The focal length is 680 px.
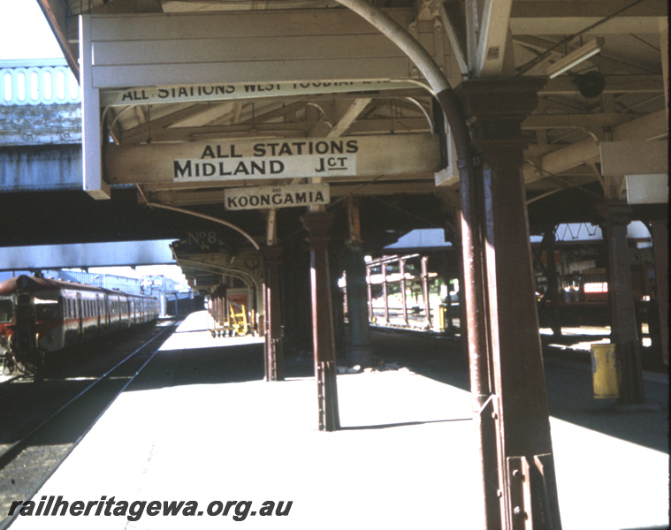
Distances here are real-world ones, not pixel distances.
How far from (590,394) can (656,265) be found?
10.7 feet

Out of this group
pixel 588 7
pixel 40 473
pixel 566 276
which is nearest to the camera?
pixel 588 7

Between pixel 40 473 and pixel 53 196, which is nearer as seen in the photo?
pixel 40 473

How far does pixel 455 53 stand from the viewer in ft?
15.3

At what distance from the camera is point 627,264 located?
9992 millimetres

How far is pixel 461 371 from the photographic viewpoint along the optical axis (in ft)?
52.5

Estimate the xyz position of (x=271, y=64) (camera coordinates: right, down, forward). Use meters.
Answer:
(-0.56, -1.76, 5.94)

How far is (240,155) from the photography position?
6.12 metres

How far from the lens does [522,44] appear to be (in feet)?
27.9

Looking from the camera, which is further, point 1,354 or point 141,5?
point 1,354

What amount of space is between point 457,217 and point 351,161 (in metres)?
9.28

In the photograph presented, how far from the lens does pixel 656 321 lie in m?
15.2

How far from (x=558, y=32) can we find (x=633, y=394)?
19.1ft

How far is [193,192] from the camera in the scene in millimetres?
13609

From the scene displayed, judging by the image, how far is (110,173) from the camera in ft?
20.9

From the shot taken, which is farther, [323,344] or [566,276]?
[566,276]

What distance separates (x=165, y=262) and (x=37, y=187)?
22693 mm

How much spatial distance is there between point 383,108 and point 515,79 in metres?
6.79

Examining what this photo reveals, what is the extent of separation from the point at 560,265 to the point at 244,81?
31.2 metres

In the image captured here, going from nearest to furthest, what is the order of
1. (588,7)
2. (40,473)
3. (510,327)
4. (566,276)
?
(510,327), (588,7), (40,473), (566,276)

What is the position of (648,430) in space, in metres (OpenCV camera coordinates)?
(3.76, 1.99, 8.18)

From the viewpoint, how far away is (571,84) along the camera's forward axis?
29.9 feet

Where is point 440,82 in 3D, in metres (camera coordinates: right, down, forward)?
(0.68, -1.18, 4.41)
